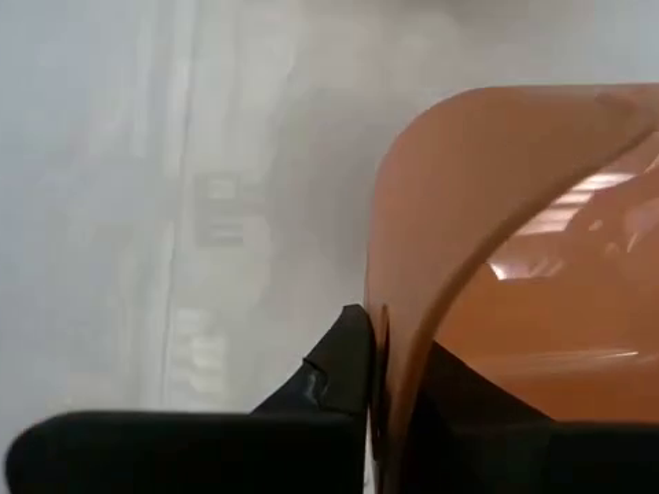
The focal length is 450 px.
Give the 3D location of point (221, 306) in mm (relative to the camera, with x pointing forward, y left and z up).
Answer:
(185, 45, -25)

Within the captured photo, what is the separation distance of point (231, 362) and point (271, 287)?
0.04 meters

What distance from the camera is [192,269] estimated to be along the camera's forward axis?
0.591 feet

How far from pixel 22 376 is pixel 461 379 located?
19.8cm

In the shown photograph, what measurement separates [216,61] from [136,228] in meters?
0.07

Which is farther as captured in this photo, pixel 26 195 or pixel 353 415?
pixel 26 195

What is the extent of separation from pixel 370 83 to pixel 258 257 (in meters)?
0.08

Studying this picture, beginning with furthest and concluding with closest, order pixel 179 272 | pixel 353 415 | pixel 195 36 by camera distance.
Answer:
pixel 179 272
pixel 195 36
pixel 353 415

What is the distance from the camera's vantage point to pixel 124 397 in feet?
0.63

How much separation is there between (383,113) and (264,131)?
4.6 centimetres

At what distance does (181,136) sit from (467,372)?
0.14m

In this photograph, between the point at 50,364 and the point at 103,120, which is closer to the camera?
the point at 103,120

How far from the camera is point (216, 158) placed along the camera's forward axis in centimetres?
17.0

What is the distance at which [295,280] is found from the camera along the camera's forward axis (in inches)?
7.25

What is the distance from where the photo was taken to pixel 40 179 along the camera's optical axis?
168 mm

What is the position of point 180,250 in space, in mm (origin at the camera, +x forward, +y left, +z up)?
(178, 60, -1)

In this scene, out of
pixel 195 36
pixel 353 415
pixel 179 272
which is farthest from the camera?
pixel 179 272

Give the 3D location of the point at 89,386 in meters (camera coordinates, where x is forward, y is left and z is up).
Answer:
(0.190, 0.106, -0.061)

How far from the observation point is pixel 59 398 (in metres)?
0.19

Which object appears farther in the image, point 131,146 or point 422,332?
point 131,146

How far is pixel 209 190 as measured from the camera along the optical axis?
173 mm

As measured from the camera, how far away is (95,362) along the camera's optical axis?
0.19 meters

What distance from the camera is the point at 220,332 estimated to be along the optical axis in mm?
188
